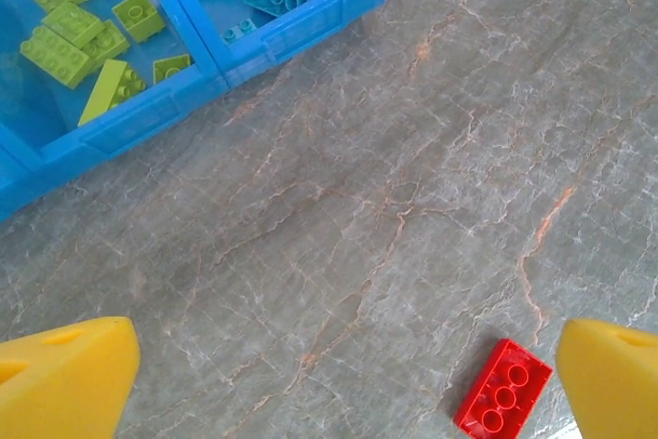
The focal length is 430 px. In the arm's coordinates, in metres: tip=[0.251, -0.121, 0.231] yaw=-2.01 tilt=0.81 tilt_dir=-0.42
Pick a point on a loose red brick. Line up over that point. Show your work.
Loose red brick: pixel (504, 388)
Spot straight below the gripper: (356, 340)
Error right in the picture ≈ 0.093 m
Error up in the picture ≈ -0.029 m
Picture right, in the arm's axes = (cos(yaw), sin(yaw)) = (cos(-2.01), sin(-2.01)) = (-0.425, -0.905)
Picture up, in the arm's axes = (-sin(yaw), cos(yaw)) = (0.905, -0.425)
Move = error right × picture right + error up × picture up = 0.093 × (-0.425, -0.905) + (-0.029) × (0.905, -0.425) = (-0.066, -0.072) m
Goal = tip + move = (0.251, -0.121) + (-0.066, -0.072) = (0.185, -0.193) m
Distance to move = √((-0.066)² + (-0.072)²) = 0.098 m
Lined up already (within 0.02 m)? 0.098 ≥ 0.02, so no
